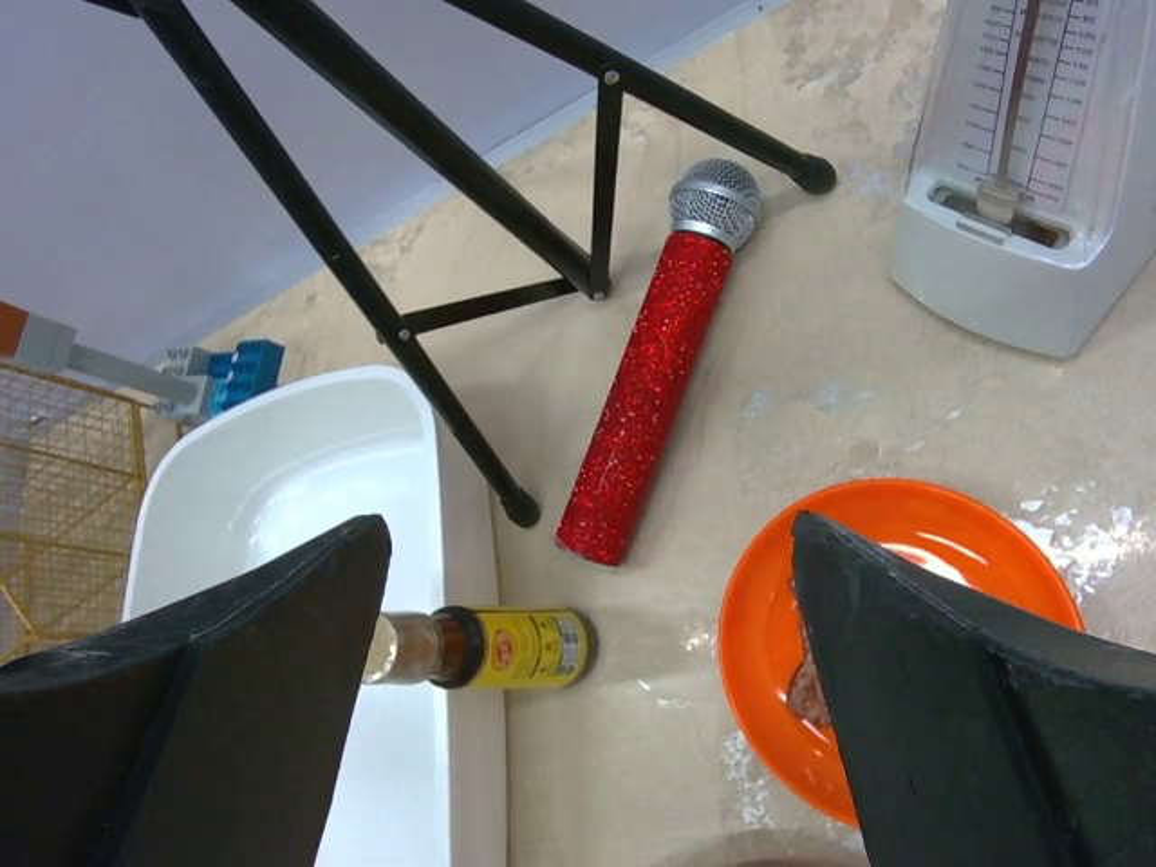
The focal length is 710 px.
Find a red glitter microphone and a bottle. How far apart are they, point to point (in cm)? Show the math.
Red glitter microphone: at (716, 206), depth ≈ 37.3 cm
Bottle: at (456, 649), depth ≈ 29.7 cm
Offset across the image ≈ 24.4 cm
Depth offset = 37.3 − 29.7 = 7.6 cm
Straight-line distance = √(offset across the image² + depth offset²) = √(24.4² + 7.6²) = 25.6 cm
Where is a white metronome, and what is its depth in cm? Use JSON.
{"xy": [1030, 199], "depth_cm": 26.6}
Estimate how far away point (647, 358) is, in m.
0.380
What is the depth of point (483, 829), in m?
0.351
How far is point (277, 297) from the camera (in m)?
0.622
